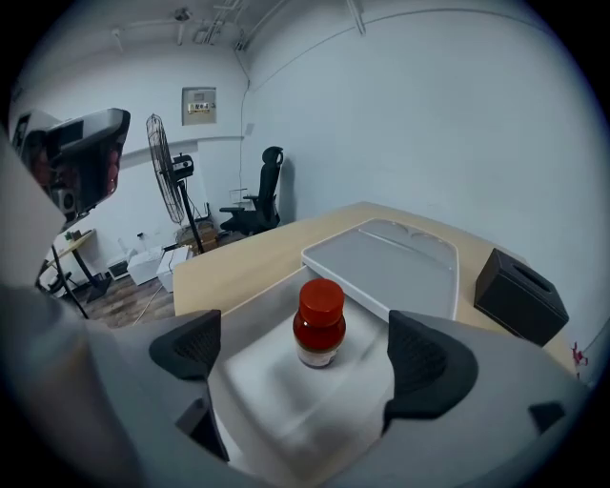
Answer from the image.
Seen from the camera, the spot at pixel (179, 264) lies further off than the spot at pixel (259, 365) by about 7 in.
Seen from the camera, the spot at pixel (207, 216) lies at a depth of 68 in.
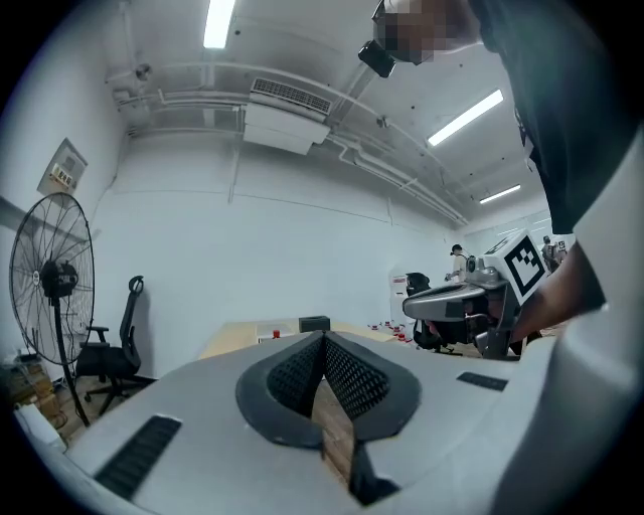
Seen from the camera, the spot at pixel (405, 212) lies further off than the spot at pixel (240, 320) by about 58 in.
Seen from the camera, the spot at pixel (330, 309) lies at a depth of 67 in.
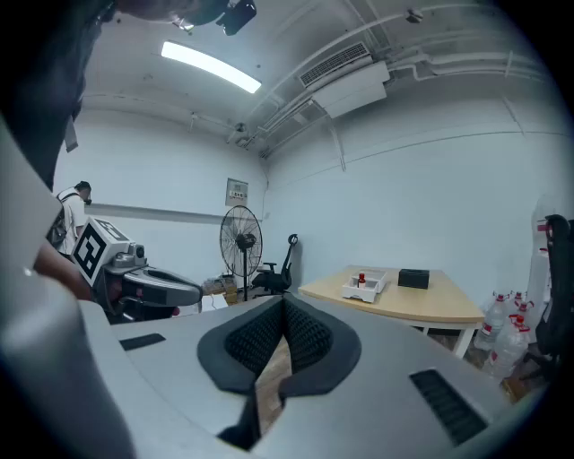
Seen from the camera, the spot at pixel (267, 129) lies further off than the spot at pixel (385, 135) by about 33 in.
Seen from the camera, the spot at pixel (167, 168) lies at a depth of 62 in.
